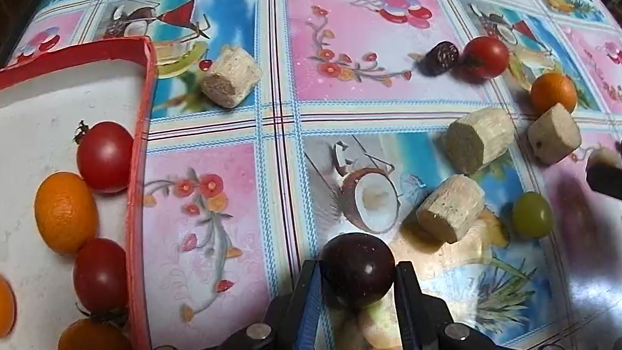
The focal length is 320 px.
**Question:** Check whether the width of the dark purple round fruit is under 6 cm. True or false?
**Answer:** True

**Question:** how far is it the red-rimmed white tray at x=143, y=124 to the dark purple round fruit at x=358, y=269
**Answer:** Approx. 10.9 cm

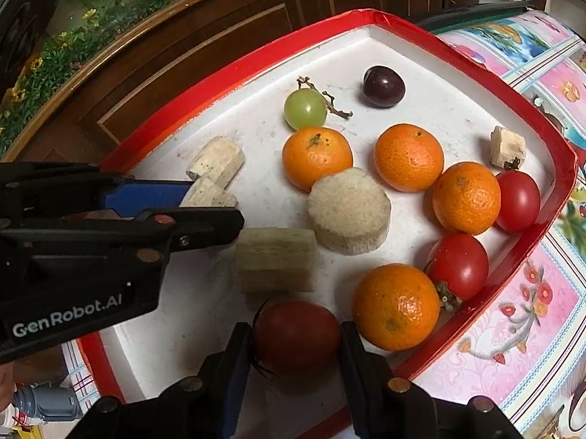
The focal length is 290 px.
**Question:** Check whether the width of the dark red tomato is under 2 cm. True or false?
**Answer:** False

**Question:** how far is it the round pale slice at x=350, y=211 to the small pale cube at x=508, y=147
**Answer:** Approx. 10.2 cm

